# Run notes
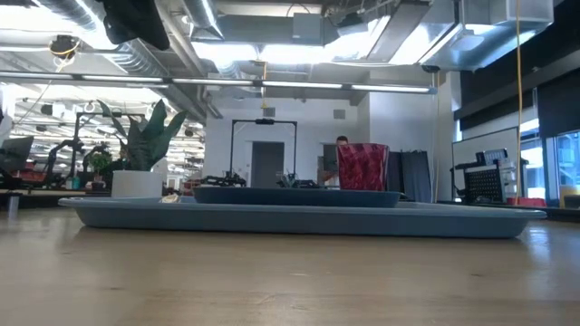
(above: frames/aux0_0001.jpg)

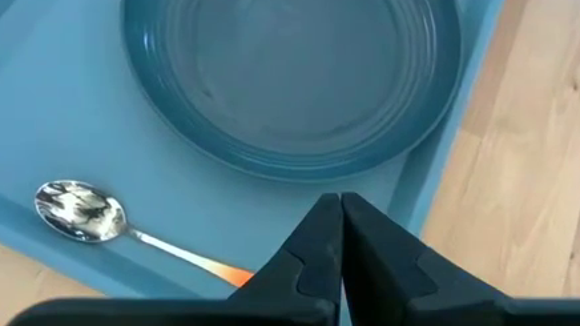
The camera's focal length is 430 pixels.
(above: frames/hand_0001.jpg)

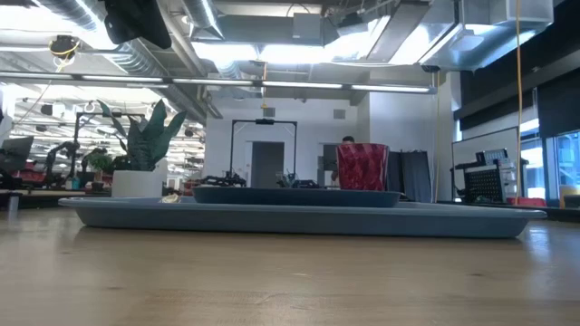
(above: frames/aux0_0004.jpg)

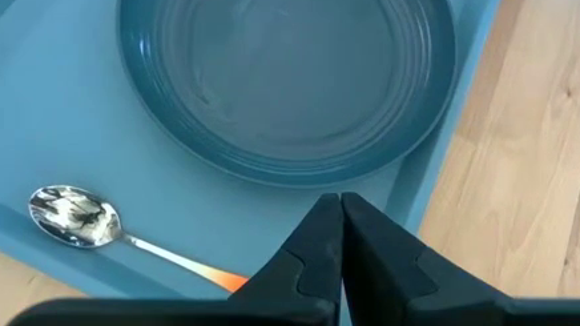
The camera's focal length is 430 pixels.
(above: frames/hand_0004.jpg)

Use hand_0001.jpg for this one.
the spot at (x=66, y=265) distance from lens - 259 millimeters.
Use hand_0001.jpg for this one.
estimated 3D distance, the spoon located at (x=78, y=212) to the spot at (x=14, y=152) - 66 millimeters.
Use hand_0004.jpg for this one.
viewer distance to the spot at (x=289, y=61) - 329 millimeters.
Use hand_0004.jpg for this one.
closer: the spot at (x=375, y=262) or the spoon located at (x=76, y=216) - The spot at (x=375, y=262).
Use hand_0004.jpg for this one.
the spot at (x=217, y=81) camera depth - 317 millimeters.
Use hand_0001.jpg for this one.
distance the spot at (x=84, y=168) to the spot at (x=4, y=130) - 59 millimeters.
